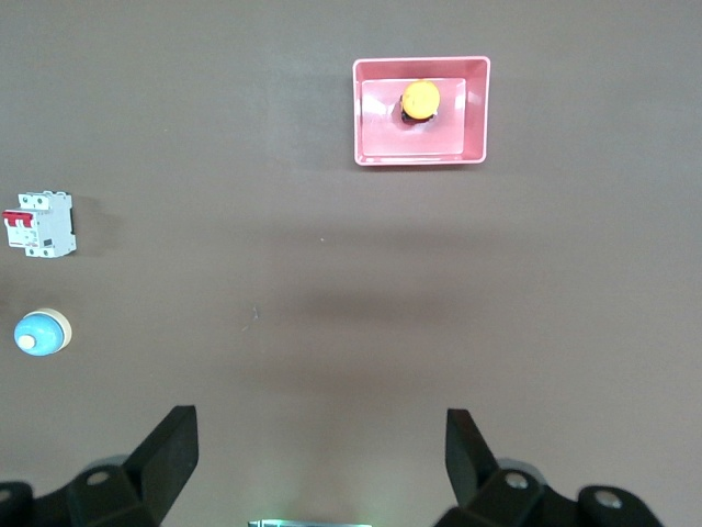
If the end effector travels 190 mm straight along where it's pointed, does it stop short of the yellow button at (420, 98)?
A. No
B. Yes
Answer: B. Yes
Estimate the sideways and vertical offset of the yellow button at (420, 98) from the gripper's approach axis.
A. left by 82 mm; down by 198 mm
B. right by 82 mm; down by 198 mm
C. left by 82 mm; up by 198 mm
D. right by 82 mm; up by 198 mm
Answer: D. right by 82 mm; up by 198 mm
